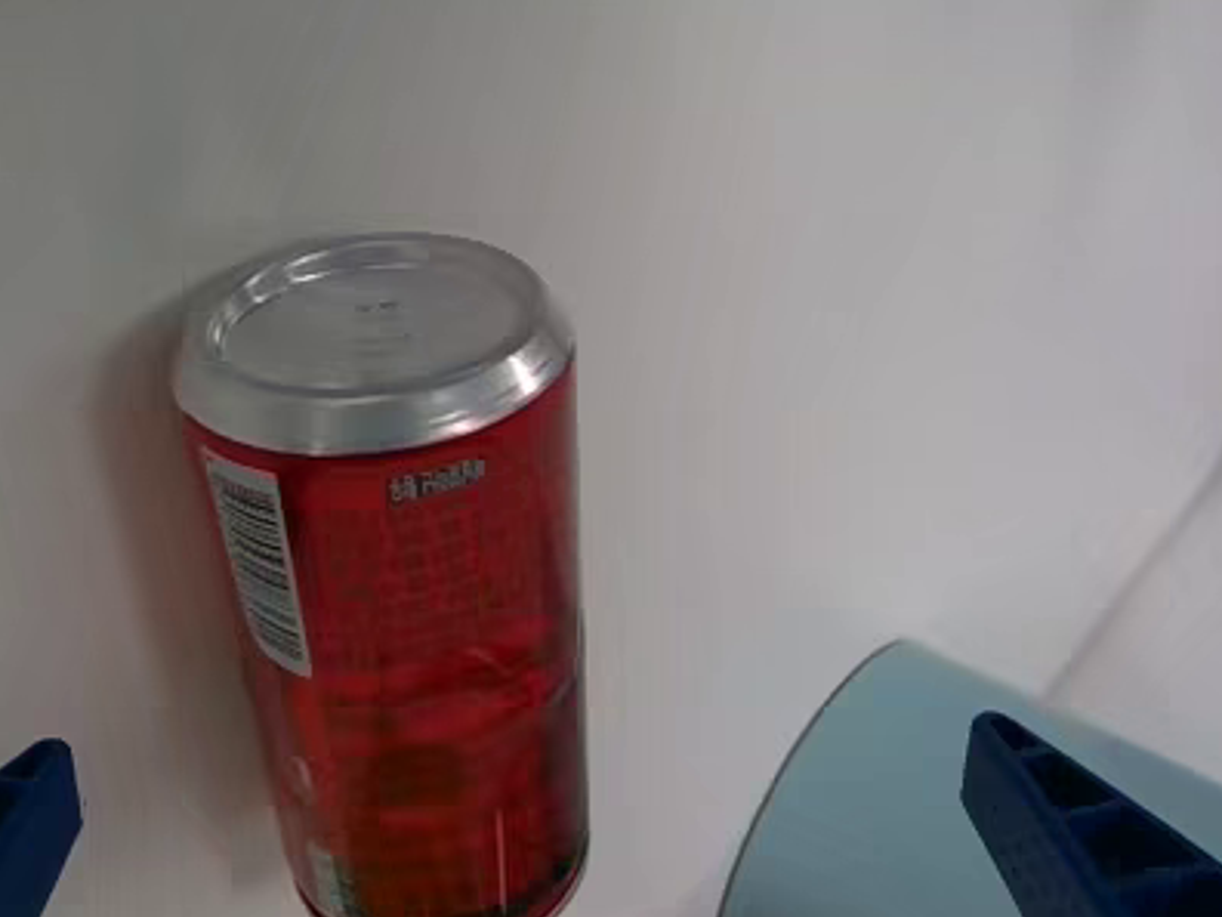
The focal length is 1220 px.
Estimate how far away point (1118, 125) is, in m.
0.433
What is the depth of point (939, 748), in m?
0.390
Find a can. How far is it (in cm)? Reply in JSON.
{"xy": [390, 483], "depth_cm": 13.9}
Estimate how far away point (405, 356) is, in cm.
14.8
